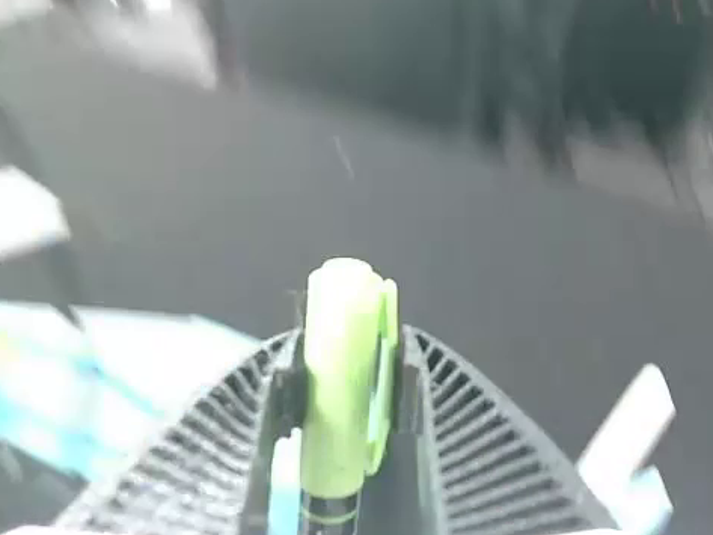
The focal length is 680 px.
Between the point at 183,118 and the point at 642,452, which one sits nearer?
the point at 642,452

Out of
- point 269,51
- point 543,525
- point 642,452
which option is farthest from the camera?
point 269,51

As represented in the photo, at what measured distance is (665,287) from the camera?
0.43 m

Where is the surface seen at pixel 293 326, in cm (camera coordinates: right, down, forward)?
(-3.9, 3.6, 42.5)

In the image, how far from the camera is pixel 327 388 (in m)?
0.13

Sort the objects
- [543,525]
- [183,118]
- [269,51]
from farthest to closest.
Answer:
[269,51], [183,118], [543,525]

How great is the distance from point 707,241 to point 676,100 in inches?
43.89

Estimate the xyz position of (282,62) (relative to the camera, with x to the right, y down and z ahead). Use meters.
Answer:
(-0.090, -0.251, 0.831)

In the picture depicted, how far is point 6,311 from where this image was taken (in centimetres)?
45.2

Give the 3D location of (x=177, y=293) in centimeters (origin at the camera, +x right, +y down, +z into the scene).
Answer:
(-11.6, 1.6, 45.2)

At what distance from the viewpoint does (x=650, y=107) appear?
1425 mm

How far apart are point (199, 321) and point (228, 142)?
6.90 inches

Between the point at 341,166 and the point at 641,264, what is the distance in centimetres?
22.9

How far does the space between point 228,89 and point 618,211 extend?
34.4 cm

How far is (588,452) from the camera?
357 mm

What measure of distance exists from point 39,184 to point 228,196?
14.7 centimetres

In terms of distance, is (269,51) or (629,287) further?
(269,51)

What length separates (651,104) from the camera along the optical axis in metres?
1.42

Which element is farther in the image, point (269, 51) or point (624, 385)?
point (269, 51)

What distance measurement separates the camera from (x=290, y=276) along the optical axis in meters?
0.45

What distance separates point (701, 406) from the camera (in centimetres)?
37.2

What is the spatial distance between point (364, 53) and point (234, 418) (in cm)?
74.4

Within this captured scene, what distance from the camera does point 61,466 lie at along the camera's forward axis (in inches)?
14.88
